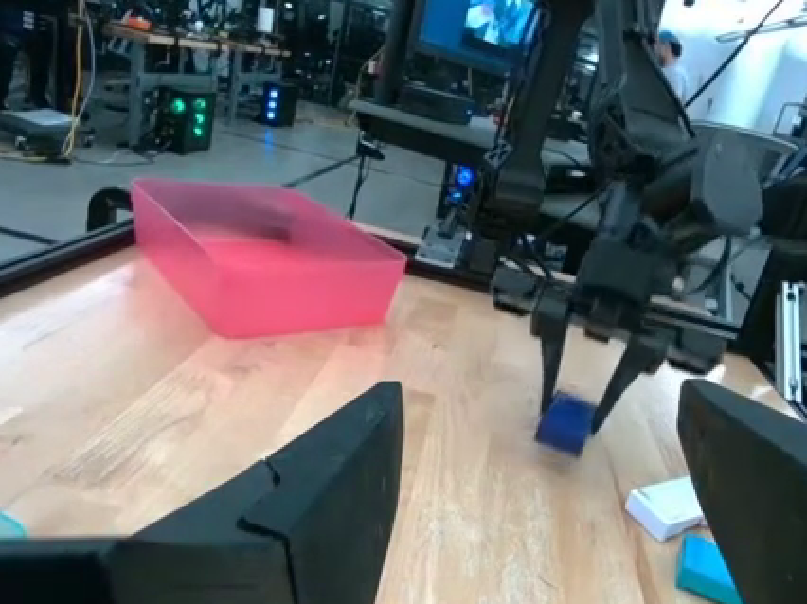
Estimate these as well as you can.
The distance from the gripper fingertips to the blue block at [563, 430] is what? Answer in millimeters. 348 millimeters
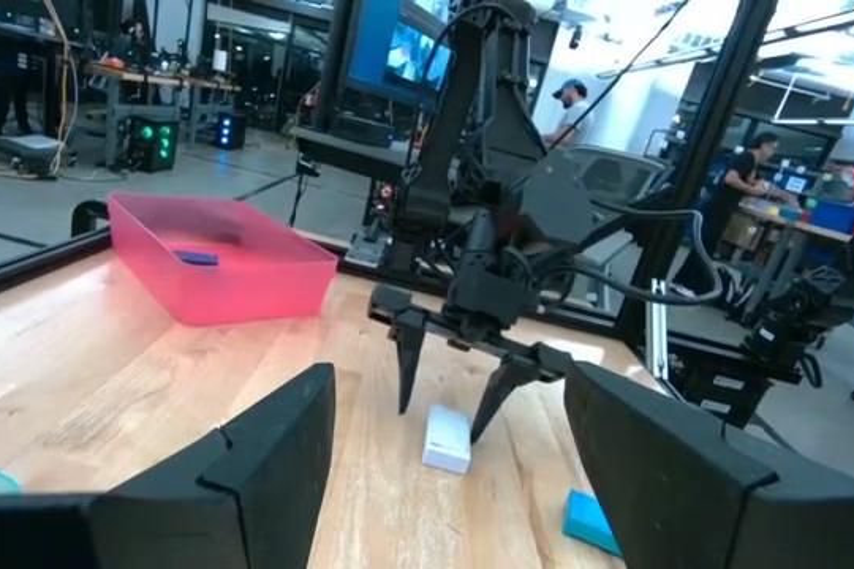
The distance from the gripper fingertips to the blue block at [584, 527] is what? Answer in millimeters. 304 millimeters
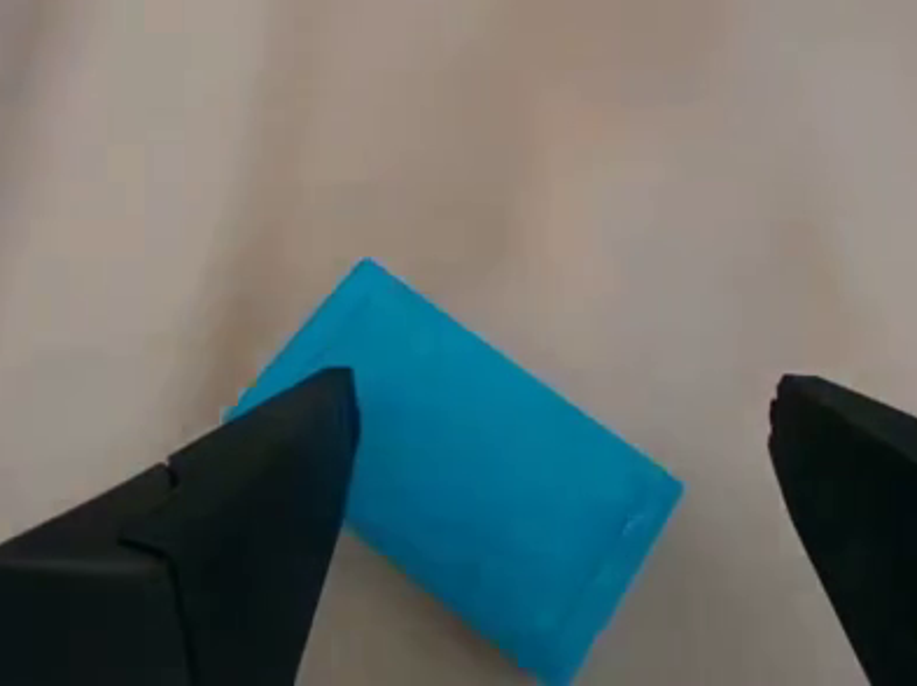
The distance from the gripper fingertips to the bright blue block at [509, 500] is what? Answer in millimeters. 17 millimeters
